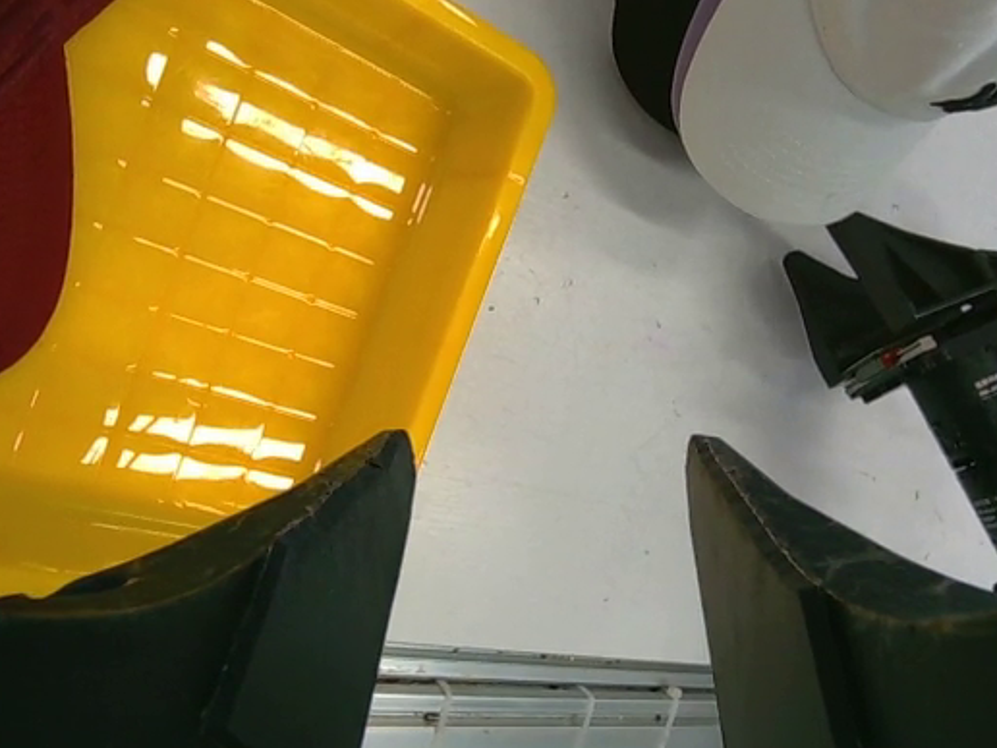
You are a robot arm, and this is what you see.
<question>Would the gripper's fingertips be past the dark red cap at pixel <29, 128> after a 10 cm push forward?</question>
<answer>No.</answer>
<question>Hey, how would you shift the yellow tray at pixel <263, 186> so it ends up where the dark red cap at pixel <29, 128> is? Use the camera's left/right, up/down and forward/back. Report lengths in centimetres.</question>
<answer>Left: 6 cm; up: 1 cm; back: 5 cm.</answer>
